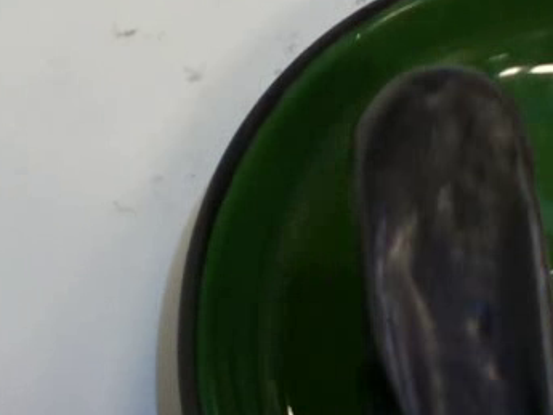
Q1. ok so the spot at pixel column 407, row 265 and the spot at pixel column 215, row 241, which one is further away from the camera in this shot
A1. spot at pixel column 215, row 241

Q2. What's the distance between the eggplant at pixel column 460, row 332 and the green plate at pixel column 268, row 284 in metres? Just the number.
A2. 0.101

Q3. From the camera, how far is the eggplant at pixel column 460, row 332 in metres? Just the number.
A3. 0.159

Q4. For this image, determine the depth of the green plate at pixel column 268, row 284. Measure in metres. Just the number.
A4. 0.255

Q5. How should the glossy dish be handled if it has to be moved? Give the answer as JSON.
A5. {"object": "glossy dish", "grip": "hold it firmly by the rim", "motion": "lift slowly and keep it level", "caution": "take the item off first so it doesn't roll or slide"}

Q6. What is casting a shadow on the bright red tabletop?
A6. The tabletop is white; the dish shades it.

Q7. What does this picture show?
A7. A close, blurry view of a dark, shiny, elongated object that looks like an eggplant on a glossy green plate with a dark rim, set on a scuffed white surface.

